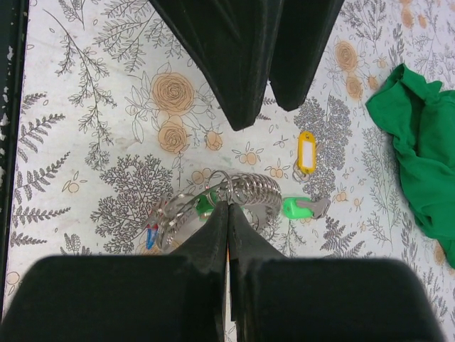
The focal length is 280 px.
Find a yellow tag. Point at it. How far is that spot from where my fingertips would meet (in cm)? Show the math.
Where the fingertips would meet: at (228, 209), depth ≈ 14.9 cm
Yellow tag: at (307, 142), depth ≈ 31.0 cm
Ahead = object depth - fingertip depth = 31.0 - 14.9 = 16.1 cm
Right of the fingertips ≈ 8.7 cm
Down from the fingertips ≈ -5.4 cm
Straight-line distance = sqrt(ahead^2 + right^2 + down^2) = sqrt(16.1^2 + 8.7^2 + (-5.4)^2) = 19.1 cm
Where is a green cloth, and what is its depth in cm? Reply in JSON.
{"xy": [409, 108], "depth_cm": 37.2}
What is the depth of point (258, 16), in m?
0.09
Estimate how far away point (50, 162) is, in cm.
20.7
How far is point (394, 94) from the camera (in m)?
0.36
